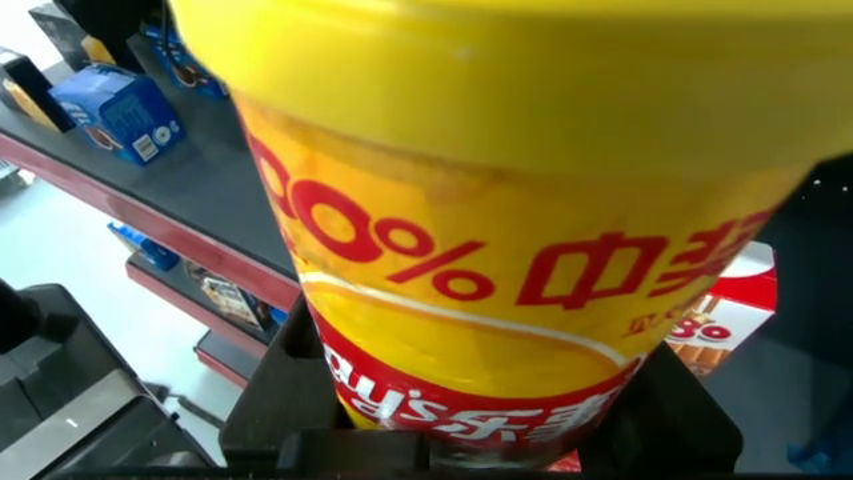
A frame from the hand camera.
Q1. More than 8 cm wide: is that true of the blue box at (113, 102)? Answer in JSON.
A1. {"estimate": true}

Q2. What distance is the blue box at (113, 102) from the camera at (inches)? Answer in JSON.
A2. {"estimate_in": 21.1}

